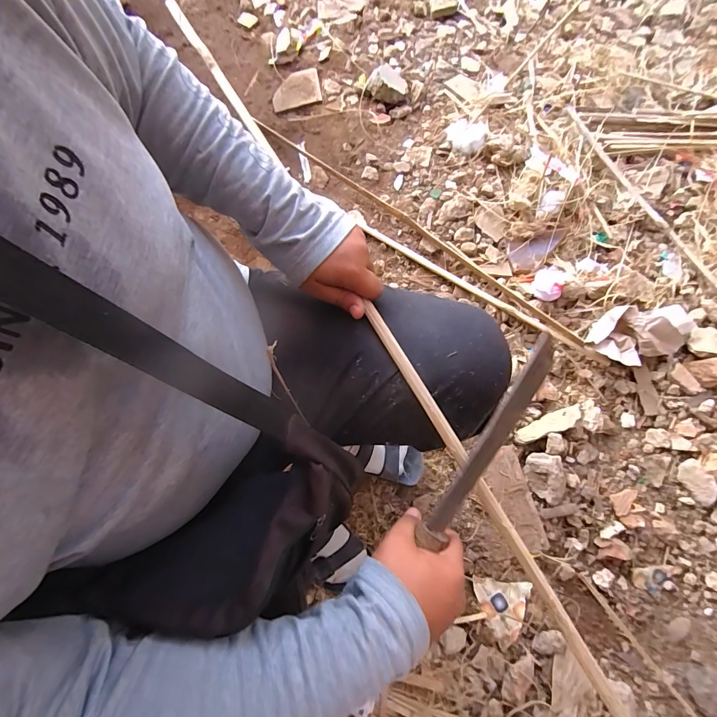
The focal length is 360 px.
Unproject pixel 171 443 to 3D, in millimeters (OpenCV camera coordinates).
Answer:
(-141, 64, 271)

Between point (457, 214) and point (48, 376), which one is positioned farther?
point (457, 214)

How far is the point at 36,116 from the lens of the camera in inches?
6.53

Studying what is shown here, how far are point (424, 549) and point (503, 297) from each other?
60.8cm

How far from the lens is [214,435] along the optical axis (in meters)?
0.31

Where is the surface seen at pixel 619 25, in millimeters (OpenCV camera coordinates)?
(769, -979, 1056)

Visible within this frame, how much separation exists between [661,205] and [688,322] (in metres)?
0.33

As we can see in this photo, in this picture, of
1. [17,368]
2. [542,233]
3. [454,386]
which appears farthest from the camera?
[542,233]

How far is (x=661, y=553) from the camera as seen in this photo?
0.71m

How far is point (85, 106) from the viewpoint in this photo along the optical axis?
0.19 metres

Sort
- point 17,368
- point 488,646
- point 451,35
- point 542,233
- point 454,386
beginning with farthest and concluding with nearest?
point 451,35, point 542,233, point 488,646, point 454,386, point 17,368

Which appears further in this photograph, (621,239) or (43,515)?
(621,239)

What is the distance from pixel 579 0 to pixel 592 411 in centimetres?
121.3

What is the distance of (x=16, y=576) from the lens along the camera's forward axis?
20.3 centimetres

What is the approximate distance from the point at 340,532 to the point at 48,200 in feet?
2.08

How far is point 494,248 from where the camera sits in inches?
33.12

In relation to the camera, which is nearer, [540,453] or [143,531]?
[143,531]

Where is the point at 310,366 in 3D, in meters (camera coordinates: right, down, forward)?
(-0.055, 0.009, 0.407)

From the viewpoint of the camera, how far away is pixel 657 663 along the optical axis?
67.2 centimetres

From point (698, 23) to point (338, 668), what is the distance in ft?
5.93

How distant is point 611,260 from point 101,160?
0.97m

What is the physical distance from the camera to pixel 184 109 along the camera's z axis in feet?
1.04

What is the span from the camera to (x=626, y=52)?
1.01 metres
